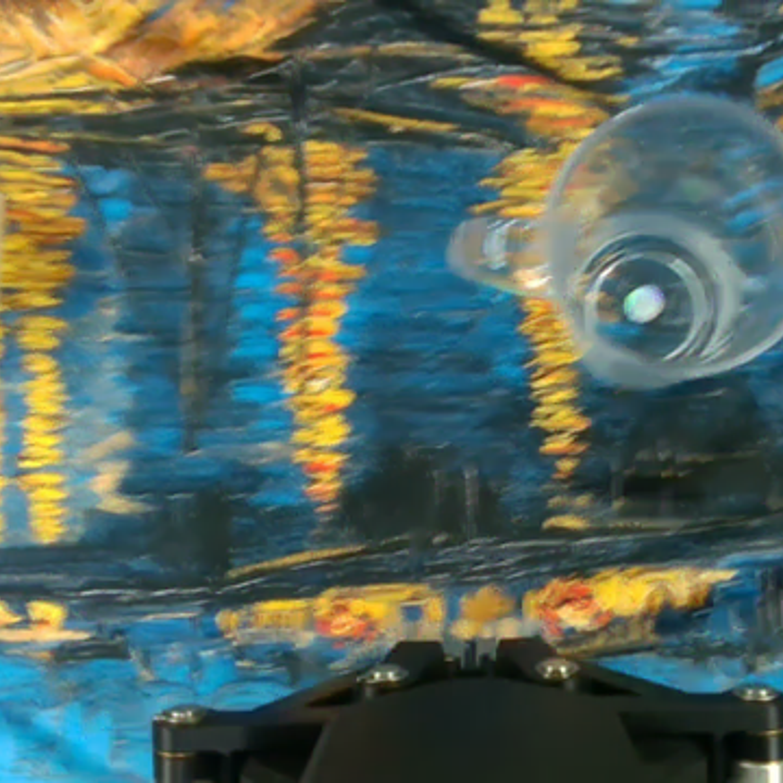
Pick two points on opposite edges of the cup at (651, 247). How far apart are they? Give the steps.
Real size ≈ 11.6 cm
Endpoints: (579, 146), (735, 366)
Size in pixels = √((735 - 579)² + (366 - 146)²) = 270 px
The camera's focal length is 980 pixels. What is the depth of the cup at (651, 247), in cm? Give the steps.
Depth = focal length × real size / size in pixels = 980 × 11.6 / 270 = 42.1 cm
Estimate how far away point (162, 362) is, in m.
0.448
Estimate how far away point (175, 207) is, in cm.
45.0
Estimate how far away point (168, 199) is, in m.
0.450
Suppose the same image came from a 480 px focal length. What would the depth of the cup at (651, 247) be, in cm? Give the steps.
Depth = focal length × real size / size in pixels = 480 × 11.6 / 270 = 20.6 cm
